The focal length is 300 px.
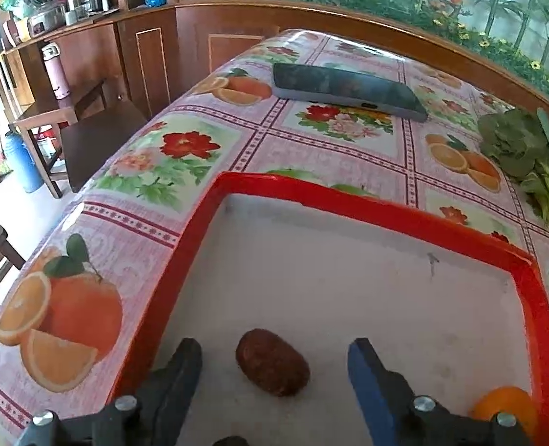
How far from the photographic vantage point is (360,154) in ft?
0.737

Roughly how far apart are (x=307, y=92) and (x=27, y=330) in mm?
284

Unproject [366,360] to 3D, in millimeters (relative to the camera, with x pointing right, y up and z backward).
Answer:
(32, -46, -91)

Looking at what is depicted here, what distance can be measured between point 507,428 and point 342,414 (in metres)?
0.071

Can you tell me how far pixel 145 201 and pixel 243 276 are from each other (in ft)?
0.251

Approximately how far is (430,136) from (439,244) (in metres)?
0.162

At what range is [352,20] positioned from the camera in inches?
33.86

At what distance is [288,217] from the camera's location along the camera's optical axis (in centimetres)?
16.2

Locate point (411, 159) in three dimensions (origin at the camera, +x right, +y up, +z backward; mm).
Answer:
(115, 57, -232)

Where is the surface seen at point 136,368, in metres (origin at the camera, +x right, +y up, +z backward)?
(-0.052, -0.052, -0.093)

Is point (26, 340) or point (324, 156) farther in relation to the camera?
point (324, 156)

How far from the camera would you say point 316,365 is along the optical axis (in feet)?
0.389

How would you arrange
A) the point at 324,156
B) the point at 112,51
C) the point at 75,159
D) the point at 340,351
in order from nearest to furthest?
the point at 340,351
the point at 324,156
the point at 75,159
the point at 112,51

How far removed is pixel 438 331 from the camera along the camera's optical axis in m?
0.132

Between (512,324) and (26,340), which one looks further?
(512,324)

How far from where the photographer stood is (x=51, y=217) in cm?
110.8

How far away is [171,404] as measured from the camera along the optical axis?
72 millimetres

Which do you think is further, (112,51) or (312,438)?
(112,51)

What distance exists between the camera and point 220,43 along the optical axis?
1.045 meters

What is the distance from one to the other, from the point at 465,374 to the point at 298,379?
0.092 metres

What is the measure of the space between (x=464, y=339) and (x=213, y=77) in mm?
318

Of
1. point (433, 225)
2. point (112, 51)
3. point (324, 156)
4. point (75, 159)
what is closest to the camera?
point (433, 225)

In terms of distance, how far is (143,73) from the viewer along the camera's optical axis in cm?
108.4
